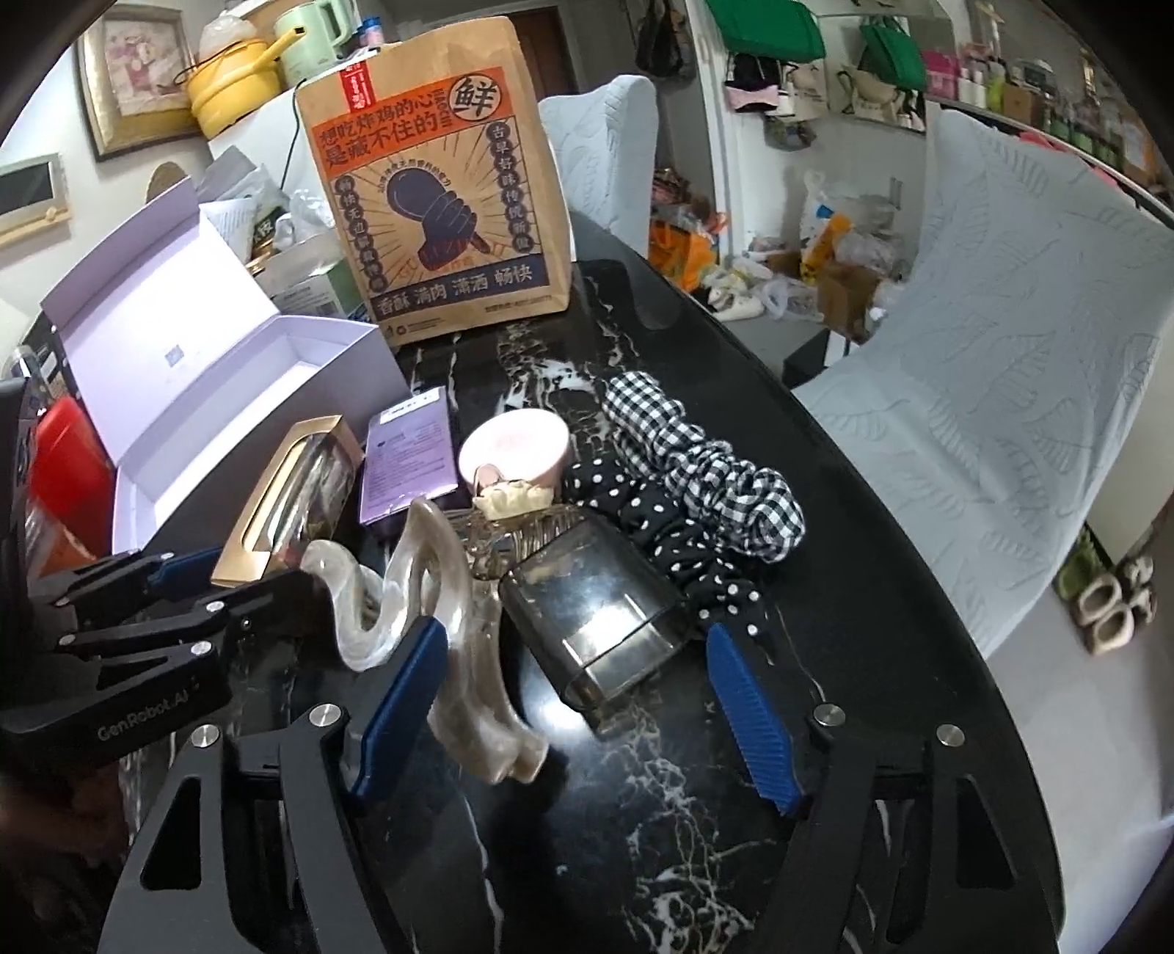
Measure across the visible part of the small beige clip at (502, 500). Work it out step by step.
Actual size ≈ 2.5 cm
Edges: (476, 506), (552, 490)
Size in pixels = √((552 - 476)² + (506 - 490)²) = 78 px
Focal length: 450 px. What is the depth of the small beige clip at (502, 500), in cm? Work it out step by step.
Depth = focal length × actual size / size in pixels = 450 × 2.5 / 78 = 14.4 cm
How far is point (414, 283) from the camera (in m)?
0.293
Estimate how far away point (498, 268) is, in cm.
28.6
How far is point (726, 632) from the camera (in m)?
0.098
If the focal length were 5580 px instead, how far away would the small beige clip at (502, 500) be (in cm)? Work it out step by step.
Depth = focal length × actual size / size in pixels = 5580 × 2.5 / 78 = 178.8 cm
